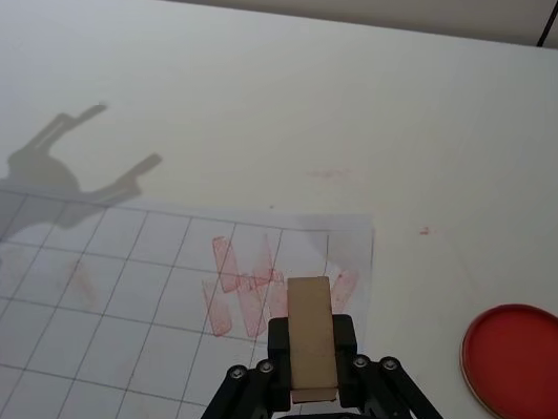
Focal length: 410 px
Guess how far the stamp near [311, 333] is from the lens.
(A) 74 centimetres
(B) 16 centimetres
(C) 34 centimetres
(D) 7 centimetres
B

Which is further off, the point at [557, 56] or the point at [489, 379]?
(A) the point at [557, 56]
(B) the point at [489, 379]
A

Depth comparison between the point at [167, 5] and the point at [301, 121]: which is farther?
(A) the point at [167, 5]
(B) the point at [301, 121]
A

Where along the depth axis is the point at [532, 40], counting from the camera?
(A) 37 centimetres
(B) 18 centimetres
A

Give me the depth of the point at [321, 4].
(A) 28 centimetres
(B) 61 centimetres
(C) 42 centimetres
C

For this image, determine the depth of the point at [247, 151].
(A) 32 centimetres
(B) 22 centimetres
(C) 16 centimetres
A

